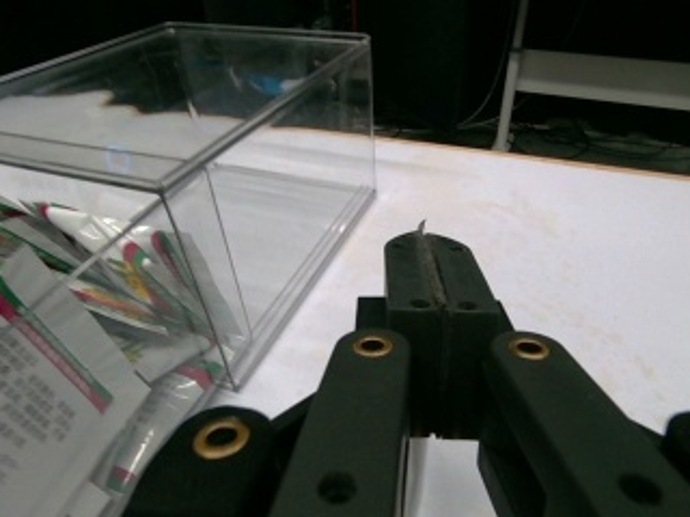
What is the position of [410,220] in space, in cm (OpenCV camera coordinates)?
(4.6, -2.6, 32.4)

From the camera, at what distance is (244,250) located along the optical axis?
8.13 inches

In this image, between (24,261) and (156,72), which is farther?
(156,72)

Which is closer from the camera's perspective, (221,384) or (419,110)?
(221,384)

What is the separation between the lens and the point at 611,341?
229 millimetres

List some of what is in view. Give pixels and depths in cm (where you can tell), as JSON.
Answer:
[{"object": "box", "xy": [285, 141], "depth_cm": 21.9}, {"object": "sachet", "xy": [421, 229]}]

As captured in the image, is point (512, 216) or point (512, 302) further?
point (512, 216)

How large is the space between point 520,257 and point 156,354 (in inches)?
8.32

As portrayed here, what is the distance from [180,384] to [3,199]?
101 mm

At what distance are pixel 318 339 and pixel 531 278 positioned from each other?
0.426 feet

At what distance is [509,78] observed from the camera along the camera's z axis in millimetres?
1611

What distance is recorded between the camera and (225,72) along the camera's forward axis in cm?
33.7

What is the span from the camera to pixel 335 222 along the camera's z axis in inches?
11.43

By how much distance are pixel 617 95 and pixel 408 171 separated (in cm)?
153.8

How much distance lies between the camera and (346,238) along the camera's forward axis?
0.311 m

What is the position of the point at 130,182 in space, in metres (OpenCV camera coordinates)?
(-0.069, -0.025, 0.159)

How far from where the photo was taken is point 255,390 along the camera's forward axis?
0.224m

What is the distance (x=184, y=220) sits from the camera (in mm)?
168
